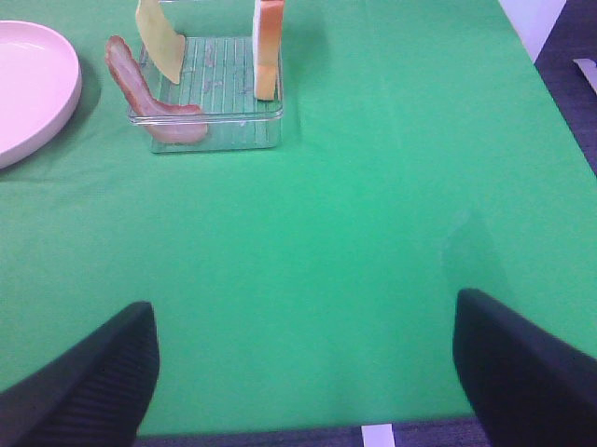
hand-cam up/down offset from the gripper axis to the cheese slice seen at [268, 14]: Up 8.2 cm.
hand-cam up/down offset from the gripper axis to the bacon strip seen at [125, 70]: Up 3.9 cm.
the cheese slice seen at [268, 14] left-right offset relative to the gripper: Left 1.8 cm.
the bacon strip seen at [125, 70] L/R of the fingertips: Left.
